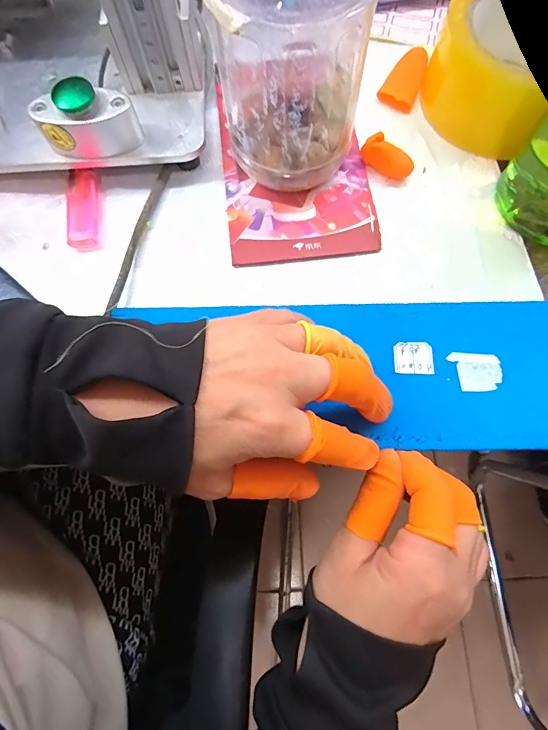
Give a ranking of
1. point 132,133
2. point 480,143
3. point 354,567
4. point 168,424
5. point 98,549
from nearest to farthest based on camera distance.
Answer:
point 168,424 → point 354,567 → point 132,133 → point 480,143 → point 98,549

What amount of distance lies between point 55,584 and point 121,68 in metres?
0.350

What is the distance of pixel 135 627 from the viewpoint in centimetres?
32.8

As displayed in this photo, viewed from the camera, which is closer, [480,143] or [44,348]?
[44,348]

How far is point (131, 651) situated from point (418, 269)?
1.215ft

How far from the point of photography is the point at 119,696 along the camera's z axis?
0.297m

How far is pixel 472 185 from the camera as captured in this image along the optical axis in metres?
0.253

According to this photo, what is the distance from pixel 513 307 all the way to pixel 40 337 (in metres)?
0.231

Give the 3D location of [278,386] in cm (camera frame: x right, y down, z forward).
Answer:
(0.2, 0.8, 15.4)

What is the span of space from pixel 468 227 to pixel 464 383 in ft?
0.349

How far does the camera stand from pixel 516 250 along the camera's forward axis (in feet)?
0.788

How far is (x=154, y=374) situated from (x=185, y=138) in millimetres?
179

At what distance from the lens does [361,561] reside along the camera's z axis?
7.01 inches

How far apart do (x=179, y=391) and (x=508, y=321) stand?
0.178m

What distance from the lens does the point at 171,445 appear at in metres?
0.147

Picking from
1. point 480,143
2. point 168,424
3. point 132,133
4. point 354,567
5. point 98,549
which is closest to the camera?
point 168,424

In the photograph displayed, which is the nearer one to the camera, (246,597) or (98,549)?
(246,597)

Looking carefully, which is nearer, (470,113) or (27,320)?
(27,320)

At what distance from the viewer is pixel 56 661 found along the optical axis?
0.258 m

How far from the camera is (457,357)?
208 mm

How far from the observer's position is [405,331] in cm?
21.3

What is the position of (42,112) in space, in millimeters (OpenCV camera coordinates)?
(-131, -143, 222)

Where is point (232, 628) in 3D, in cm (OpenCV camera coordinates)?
(-2.7, 16.8, 24.9)
